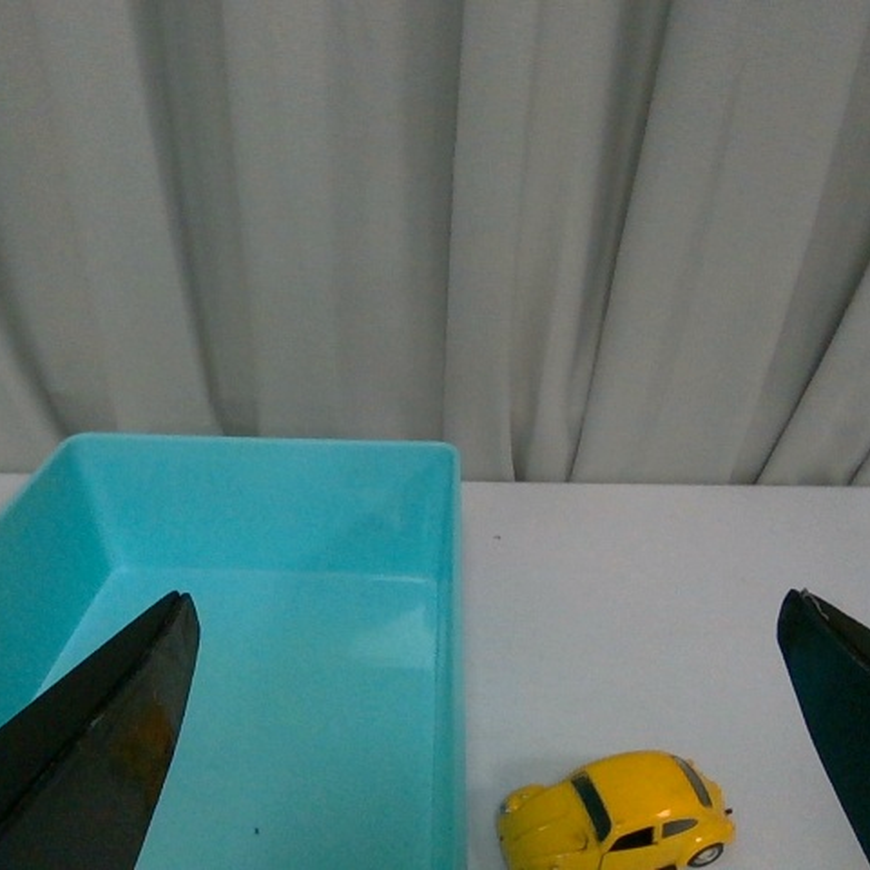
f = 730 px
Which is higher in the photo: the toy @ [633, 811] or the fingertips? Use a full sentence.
The fingertips are higher in the photo.
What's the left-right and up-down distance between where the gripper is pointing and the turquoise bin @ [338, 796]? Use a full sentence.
You point straight at the turquoise bin @ [338, 796] after moving 4.5 centimetres to the left and 25.1 centimetres down.
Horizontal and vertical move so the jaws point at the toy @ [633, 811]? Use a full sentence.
For the TCP to aim directly at the toy @ [633, 811], the required in-plane correction is 8.3 centimetres to the right and 21.1 centimetres down.
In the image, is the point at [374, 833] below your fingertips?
Yes.
